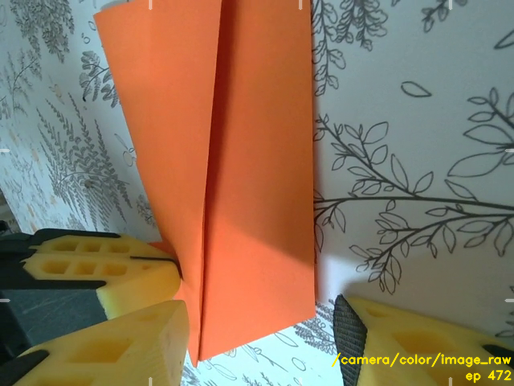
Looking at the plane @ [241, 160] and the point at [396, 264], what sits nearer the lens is the point at [396, 264].
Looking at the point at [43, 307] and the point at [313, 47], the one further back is the point at [43, 307].
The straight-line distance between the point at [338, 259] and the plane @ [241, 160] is 1.6 in.
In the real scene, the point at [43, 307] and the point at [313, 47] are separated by 5.2 in, point to point.
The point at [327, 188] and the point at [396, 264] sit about 1.0 in from each other.
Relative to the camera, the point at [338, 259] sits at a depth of 3.5 in.
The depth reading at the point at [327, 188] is 3.2 in.
